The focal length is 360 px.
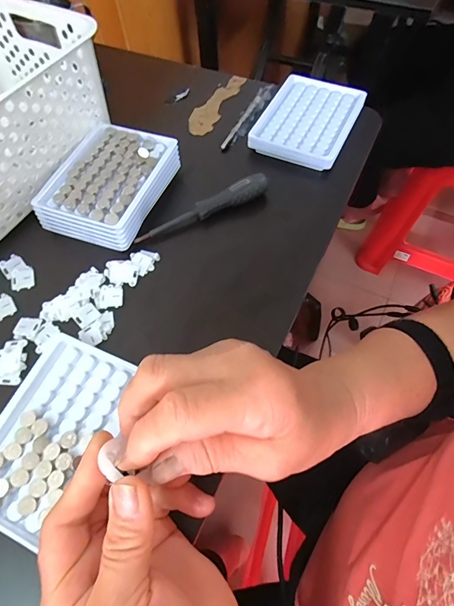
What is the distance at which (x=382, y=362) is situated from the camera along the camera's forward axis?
25.1 cm

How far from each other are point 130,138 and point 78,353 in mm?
232

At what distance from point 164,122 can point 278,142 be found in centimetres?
15.2

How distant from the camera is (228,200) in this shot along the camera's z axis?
0.37 m

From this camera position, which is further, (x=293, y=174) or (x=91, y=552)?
(x=293, y=174)

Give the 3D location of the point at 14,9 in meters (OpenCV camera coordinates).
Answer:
(-0.224, -0.310, 0.389)

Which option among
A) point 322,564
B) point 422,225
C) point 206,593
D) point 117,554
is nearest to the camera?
point 117,554

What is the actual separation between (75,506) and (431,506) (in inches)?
8.29

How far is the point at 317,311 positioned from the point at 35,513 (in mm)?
691

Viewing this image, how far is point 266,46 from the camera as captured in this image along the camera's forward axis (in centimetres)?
81.0

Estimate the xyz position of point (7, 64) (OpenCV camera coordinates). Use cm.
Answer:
(-26.6, -28.8, 44.5)

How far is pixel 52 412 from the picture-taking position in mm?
270

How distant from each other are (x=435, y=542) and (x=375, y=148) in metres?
0.90

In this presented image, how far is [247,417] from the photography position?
17.1 centimetres

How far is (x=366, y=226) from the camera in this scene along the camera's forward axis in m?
1.29

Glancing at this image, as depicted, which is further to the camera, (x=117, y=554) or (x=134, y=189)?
(x=134, y=189)

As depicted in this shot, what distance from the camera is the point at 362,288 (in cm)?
124.4

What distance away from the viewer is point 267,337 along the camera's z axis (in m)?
0.32

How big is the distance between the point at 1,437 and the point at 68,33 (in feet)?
1.27

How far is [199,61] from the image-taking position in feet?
2.72

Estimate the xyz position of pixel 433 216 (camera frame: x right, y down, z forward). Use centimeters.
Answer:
(77.3, -32.4, 137.0)

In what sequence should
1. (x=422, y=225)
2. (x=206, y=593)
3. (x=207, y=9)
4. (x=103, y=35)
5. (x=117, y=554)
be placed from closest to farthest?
1. (x=117, y=554)
2. (x=206, y=593)
3. (x=103, y=35)
4. (x=207, y=9)
5. (x=422, y=225)

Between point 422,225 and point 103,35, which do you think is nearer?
point 103,35
